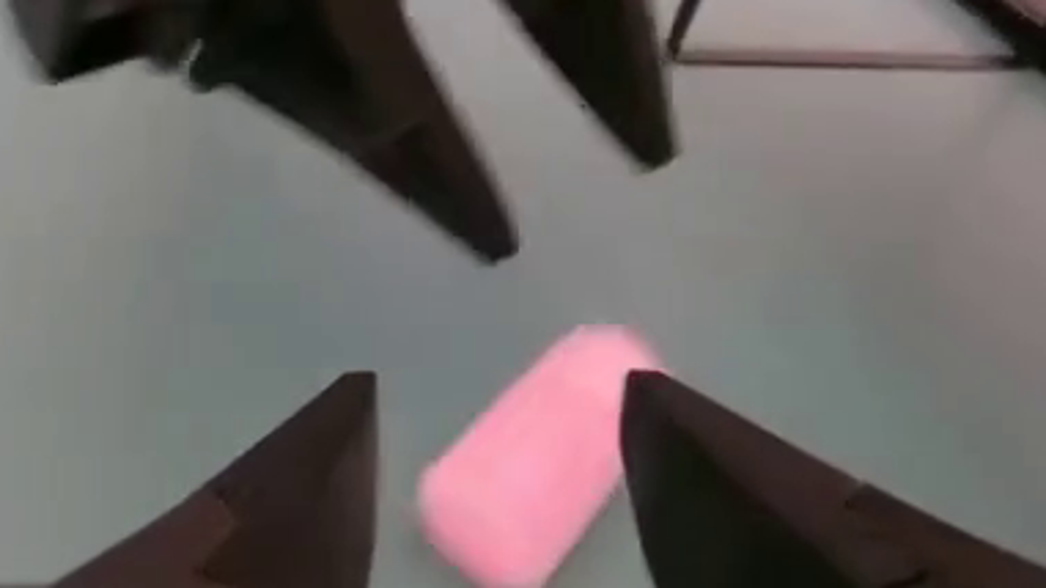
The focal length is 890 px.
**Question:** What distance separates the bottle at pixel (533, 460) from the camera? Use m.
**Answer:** 0.186 metres

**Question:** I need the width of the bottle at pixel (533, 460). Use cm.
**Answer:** 3.2 centimetres

